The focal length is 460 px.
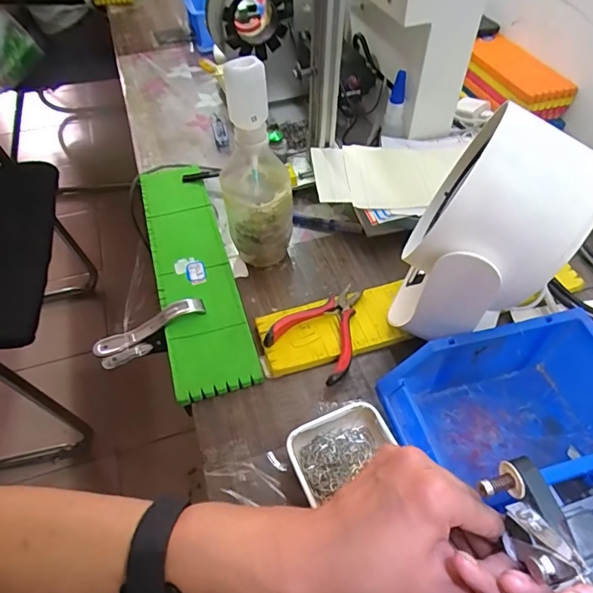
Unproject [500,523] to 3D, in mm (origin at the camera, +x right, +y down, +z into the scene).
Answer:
(111, 124, 253)

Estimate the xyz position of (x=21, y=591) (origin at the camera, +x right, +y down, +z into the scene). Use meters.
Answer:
(-0.163, 0.175, 0.276)

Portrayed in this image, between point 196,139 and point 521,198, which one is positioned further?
point 196,139

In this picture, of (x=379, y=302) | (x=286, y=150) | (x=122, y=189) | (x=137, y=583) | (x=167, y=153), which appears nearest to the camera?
(x=137, y=583)

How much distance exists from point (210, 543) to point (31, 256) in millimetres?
914

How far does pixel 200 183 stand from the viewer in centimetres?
63.0

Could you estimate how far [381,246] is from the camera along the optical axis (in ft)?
1.82

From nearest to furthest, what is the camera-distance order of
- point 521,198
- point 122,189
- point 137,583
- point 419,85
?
point 137,583 < point 521,198 < point 419,85 < point 122,189

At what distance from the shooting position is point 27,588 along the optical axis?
27.5cm

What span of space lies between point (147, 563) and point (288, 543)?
0.08 meters

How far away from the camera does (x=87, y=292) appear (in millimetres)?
1470

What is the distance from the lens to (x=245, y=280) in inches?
21.07

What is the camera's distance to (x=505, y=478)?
0.26 meters

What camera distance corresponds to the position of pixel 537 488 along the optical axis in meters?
0.25

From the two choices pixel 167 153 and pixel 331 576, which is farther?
pixel 167 153

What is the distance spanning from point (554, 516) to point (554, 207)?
19.9 cm

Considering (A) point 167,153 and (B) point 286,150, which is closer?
(B) point 286,150

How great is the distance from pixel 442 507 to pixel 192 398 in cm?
25.6

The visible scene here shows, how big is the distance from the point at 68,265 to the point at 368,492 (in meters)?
1.42

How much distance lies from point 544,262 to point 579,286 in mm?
218

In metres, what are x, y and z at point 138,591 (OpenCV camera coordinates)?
(-0.088, 0.165, 0.259)

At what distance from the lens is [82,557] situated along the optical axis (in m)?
0.27

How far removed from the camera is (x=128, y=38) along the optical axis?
101.8 centimetres
